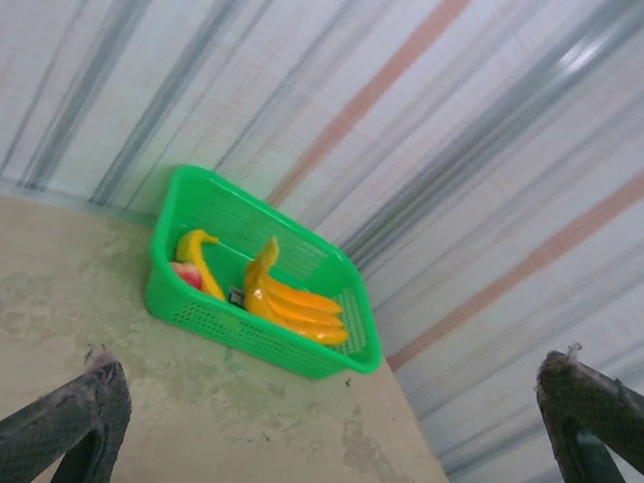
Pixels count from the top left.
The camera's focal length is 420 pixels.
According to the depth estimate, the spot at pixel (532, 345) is 0.736 m from the camera.
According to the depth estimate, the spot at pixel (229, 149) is 0.646 m from the camera.
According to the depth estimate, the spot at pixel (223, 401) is 0.519 m from the camera.
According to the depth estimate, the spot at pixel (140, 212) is 0.659 m from the camera.
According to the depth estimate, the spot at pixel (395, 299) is 0.925 m from the camera.
